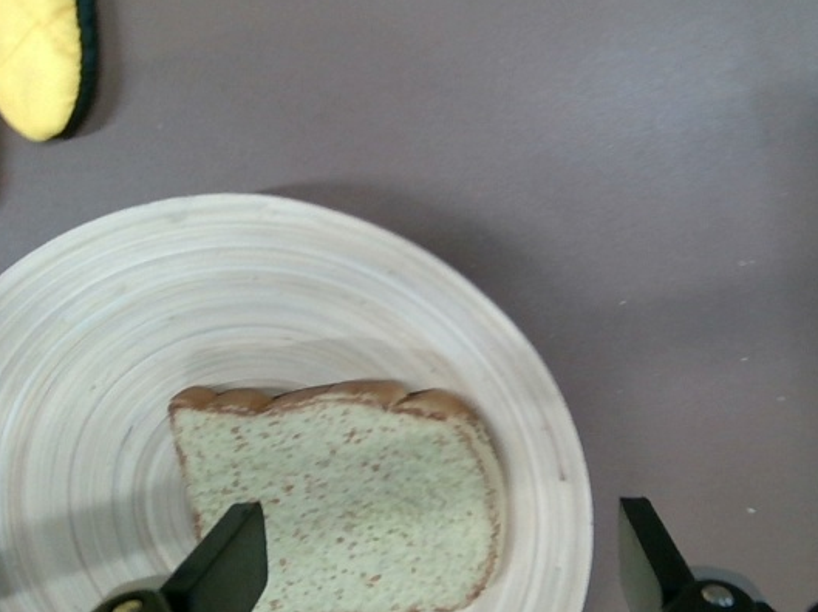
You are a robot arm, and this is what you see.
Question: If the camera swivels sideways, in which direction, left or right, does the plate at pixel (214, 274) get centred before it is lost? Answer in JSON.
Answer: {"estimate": "left"}

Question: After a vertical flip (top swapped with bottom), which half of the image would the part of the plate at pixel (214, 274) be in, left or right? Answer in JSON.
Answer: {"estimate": "left"}

